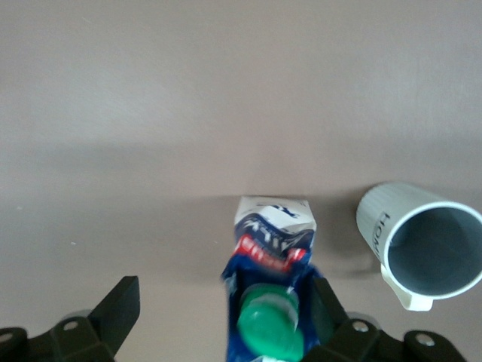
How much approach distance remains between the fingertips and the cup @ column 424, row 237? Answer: 136 millimeters
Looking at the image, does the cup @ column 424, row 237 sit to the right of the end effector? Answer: yes
